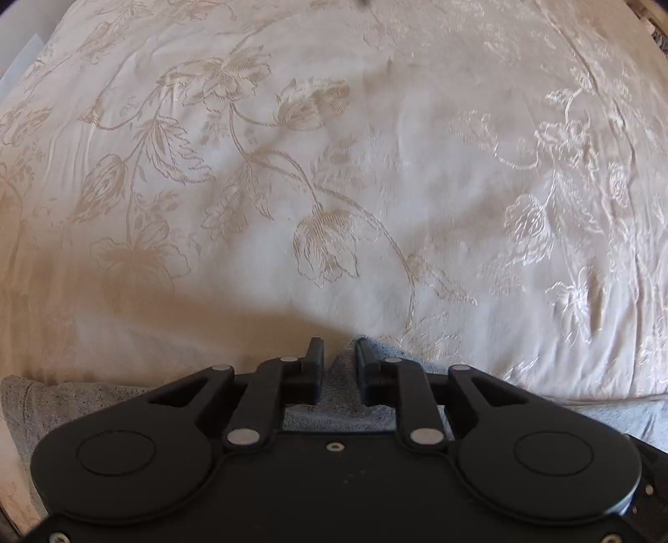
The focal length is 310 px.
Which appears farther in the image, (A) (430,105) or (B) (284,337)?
(A) (430,105)

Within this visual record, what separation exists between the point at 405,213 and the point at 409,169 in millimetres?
34

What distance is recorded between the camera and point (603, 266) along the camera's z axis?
8.47 inches

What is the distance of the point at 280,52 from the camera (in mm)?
222

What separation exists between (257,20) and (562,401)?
454 millimetres

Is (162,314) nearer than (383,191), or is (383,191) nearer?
(162,314)

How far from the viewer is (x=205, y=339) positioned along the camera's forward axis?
17.6 centimetres

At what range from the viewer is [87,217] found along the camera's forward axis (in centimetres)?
18.1

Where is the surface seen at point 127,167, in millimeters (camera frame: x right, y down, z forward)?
(-164, -82, 191)

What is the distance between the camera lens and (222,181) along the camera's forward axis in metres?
0.20

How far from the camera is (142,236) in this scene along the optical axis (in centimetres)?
18.4

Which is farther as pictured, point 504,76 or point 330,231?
point 504,76

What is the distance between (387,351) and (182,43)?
0.34m

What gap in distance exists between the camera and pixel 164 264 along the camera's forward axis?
182 millimetres

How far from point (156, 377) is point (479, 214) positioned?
0.25 m

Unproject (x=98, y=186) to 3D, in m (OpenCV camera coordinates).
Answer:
(-0.192, -0.069, 0.186)

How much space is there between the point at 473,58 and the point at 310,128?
0.20 m

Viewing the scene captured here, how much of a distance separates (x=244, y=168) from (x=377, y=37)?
190 mm

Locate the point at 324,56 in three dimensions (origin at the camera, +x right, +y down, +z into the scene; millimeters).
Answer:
(-12, -189, 224)

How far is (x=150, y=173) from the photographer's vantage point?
19.2 centimetres

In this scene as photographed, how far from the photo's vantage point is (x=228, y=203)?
0.19m
